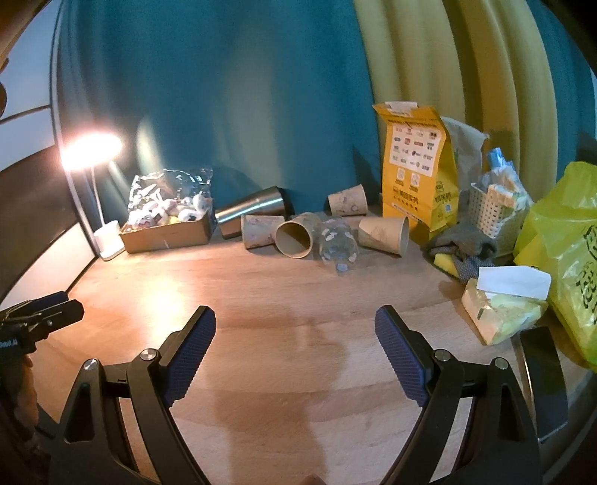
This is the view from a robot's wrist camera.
### Need depth of the table at pixel x=261, y=299 from the camera. A rough figure will do. Say it as you would aloud.
Thirty-five centimetres.

### Need depth of pixel x=345, y=182 from the camera. A rough figure will do. Say it as you would aloud.
Fifty-five centimetres.

### Need depth of pixel x=263, y=297 from the camera. A rough figure will do. Say it as you would aloud.
Thirty-five centimetres.

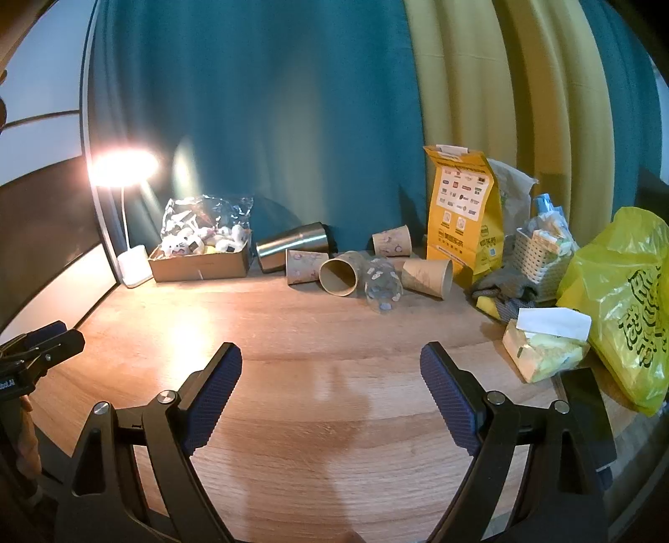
### Need depth of the wooden table at pixel x=293, y=334 from the camera. A rough figure will do. Say it as you would aloud.
Thirty-nine centimetres.

### Need depth of pixel x=517, y=255 from the camera. A rough figure will do. Say it as you would aloud.
Forty-one centimetres.

### Need depth of the steel tumbler at pixel x=293, y=246 from the camera. A rough figure will do. Say it as you would aloud.
Fifty-four centimetres.

